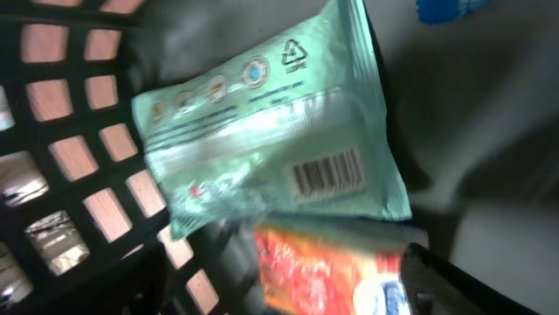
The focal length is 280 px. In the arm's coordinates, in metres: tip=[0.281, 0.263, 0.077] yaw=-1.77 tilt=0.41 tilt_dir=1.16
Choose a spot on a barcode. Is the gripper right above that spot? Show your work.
Barcode: pixel (327, 176)
Spot straight below the gripper: (307, 214)
Offset right in the image ≈ 0.007 m
Offset up in the image ≈ 0.018 m
Image right, in the arm's axes = (cos(yaw), sin(yaw)) = (cos(-1.77), sin(-1.77)) = (-0.198, -0.980)
Image up, in the arm's axes = (-sin(yaw), cos(yaw)) = (0.980, -0.198)
Move = offset right · image right + offset up · image up = 0.007 · (-0.198, -0.980) + 0.018 · (0.980, -0.198) = (0.016, -0.010) m
New position = tip + move = (0.281, 0.263) + (0.016, -0.010) = (0.297, 0.253) m
Length of the move = √(0.016² + (-0.010)²) = 0.019 m
Lined up (within 0.02 m)? 0.019 < 0.02, so yes
